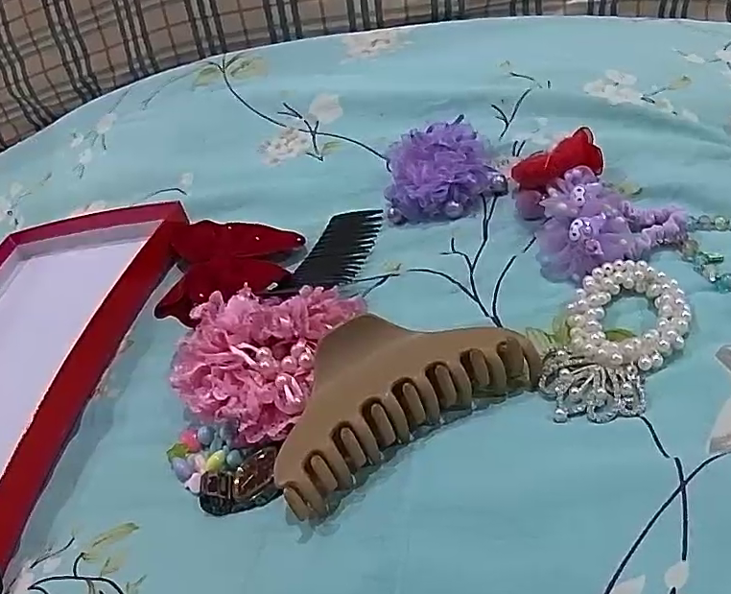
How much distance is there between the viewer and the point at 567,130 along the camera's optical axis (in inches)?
14.85

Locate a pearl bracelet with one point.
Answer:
[631, 315]

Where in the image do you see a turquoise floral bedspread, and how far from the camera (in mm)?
(608, 525), 168 mm

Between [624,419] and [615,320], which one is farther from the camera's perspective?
[615,320]

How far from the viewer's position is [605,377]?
22.6 cm

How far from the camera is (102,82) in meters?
0.594

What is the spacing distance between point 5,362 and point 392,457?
0.314 metres

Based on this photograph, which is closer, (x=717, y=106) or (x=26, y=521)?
(x=26, y=521)

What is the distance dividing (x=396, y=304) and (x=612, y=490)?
0.519 feet

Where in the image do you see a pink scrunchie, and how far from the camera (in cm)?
[252, 353], 27.6 cm

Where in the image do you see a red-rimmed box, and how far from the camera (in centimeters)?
(58,392), 29.9 centimeters

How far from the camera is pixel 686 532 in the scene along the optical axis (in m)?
0.152

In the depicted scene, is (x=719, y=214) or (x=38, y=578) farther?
(x=719, y=214)

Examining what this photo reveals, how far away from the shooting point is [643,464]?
18.7 cm

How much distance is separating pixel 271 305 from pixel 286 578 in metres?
0.128

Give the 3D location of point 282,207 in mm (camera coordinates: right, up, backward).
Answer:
(-59, 65, -422)

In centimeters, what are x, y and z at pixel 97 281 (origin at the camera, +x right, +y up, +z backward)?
(-19.8, 2.1, -41.4)

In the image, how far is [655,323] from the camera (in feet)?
0.796

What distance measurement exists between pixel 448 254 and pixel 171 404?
0.563 ft

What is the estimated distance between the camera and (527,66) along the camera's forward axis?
44.7 cm

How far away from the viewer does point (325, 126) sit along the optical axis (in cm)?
46.6
